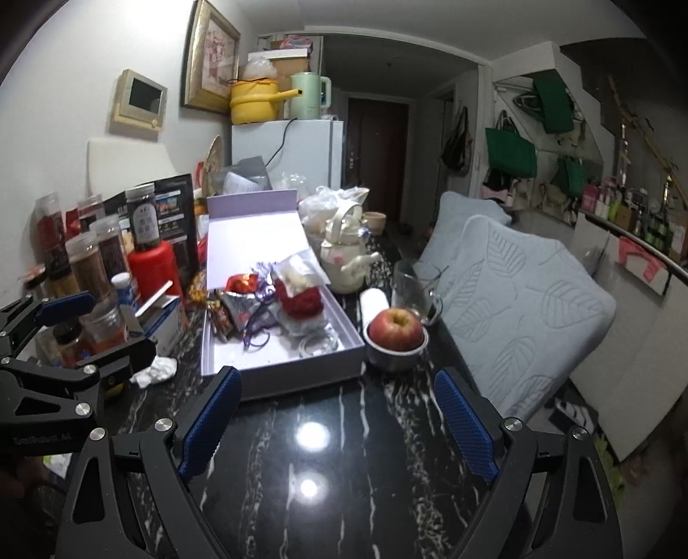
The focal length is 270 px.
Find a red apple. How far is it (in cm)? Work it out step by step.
Pixel: (395, 329)
Edge pixels: (369, 325), (423, 333)
Apparent size = sqrt((423 - 369)^2 + (333 - 325)^2) = 55 px
True size: about 7.8 cm
Distance = focal length * true size / apparent size = 270 * 7.8 / 55 = 38.3 cm
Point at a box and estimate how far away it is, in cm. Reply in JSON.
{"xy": [254, 228], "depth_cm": 57.1}
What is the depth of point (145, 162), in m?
0.522
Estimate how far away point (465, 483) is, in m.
0.218
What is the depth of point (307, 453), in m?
0.262
